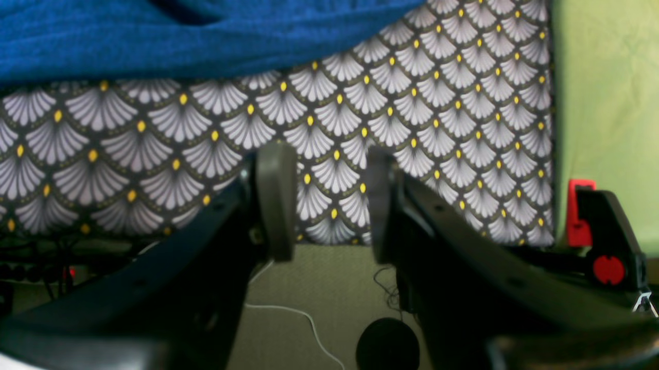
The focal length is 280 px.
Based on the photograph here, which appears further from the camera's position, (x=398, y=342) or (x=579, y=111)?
(x=398, y=342)

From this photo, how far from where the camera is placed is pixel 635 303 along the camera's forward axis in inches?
7.86

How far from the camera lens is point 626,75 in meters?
0.270

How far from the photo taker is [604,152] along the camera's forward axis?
9.85 inches

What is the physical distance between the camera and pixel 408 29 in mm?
219

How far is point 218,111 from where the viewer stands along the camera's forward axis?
0.568 feet

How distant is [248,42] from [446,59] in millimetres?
153

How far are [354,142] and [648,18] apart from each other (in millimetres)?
362

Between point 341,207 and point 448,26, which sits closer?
point 341,207

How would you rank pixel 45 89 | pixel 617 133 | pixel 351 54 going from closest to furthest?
pixel 45 89
pixel 351 54
pixel 617 133

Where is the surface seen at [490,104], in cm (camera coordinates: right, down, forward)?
(13.2, -6.7, 23.1)

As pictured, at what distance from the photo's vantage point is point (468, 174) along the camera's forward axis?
0.216 m

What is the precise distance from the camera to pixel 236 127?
0.175 metres

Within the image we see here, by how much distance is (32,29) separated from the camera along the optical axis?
0.148 metres

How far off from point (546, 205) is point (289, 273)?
2.730ft

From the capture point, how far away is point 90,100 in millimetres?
152

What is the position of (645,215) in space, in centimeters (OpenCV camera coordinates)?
(29.8, 2.8, 26.0)

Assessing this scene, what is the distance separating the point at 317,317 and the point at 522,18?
94.3cm

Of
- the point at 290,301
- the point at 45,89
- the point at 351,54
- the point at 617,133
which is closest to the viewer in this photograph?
the point at 45,89

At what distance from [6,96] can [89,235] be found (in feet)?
0.279

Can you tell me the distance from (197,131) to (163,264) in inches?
4.94

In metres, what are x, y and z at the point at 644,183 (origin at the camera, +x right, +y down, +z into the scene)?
(0.302, -0.002, 0.265)

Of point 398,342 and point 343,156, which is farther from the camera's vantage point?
point 398,342
